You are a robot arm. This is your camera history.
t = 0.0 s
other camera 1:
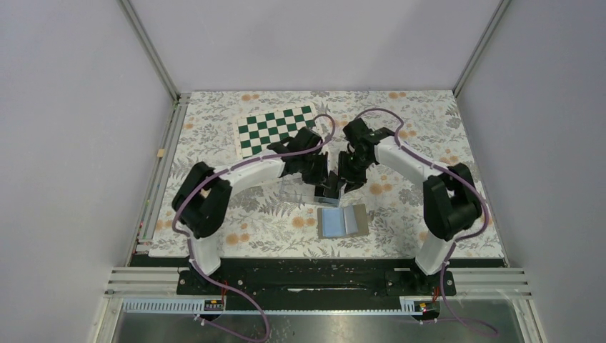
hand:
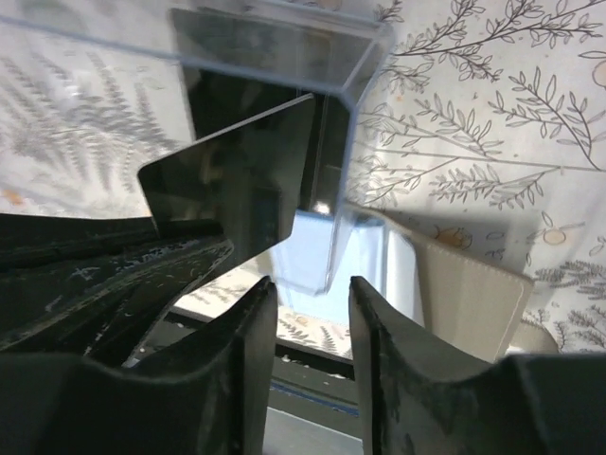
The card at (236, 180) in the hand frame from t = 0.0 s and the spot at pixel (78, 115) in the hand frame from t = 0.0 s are 16.6cm apart.
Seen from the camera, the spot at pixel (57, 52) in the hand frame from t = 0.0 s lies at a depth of 22.4cm.
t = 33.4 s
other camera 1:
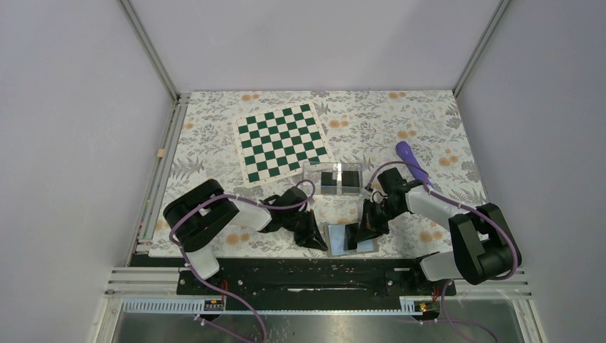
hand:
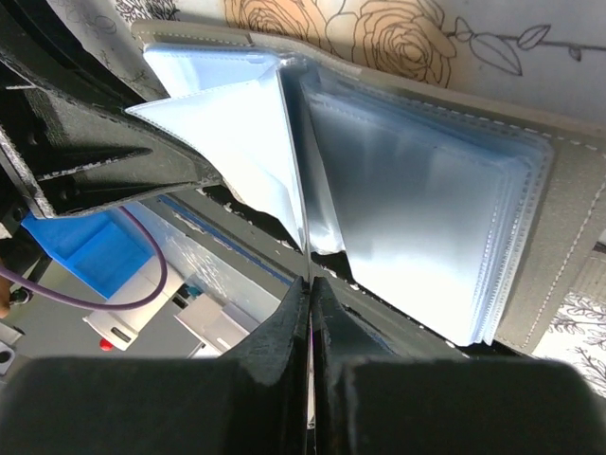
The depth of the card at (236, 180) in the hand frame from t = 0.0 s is 14.4cm.
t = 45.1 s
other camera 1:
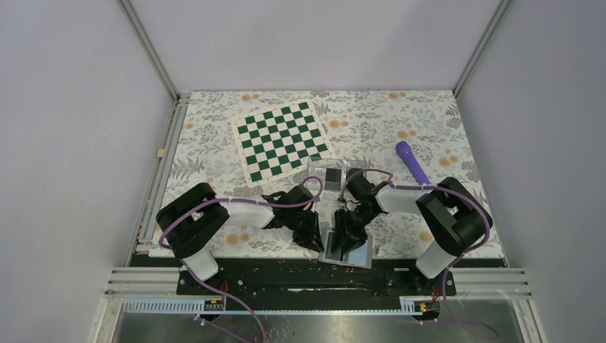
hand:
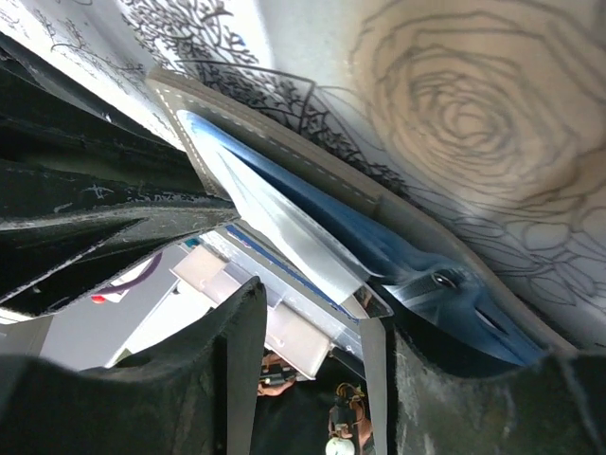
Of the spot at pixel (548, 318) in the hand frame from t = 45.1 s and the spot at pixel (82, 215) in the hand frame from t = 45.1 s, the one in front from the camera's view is the spot at pixel (548, 318) in the hand frame from t = 45.1 s.
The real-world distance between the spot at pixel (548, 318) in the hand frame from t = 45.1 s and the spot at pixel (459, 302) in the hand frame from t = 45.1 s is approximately 2.0cm.
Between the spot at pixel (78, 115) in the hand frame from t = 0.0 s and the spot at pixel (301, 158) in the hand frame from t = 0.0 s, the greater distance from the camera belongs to the spot at pixel (78, 115) in the hand frame from t = 0.0 s.
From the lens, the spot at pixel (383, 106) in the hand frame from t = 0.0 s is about 17.6cm away.
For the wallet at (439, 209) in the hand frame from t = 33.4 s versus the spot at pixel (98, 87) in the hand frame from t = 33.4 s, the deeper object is the spot at pixel (98, 87) in the hand frame from t = 33.4 s.
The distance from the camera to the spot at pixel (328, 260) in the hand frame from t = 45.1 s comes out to 10.9cm.
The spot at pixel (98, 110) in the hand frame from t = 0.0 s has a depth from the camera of 24.4cm.
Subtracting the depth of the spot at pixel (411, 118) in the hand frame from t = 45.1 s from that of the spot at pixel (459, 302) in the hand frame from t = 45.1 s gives 2.6cm.
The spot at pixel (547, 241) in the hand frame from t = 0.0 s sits 18.9cm from the camera.
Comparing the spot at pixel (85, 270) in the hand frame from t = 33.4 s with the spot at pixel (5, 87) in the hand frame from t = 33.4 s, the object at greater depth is the spot at pixel (85, 270) in the hand frame from t = 33.4 s.
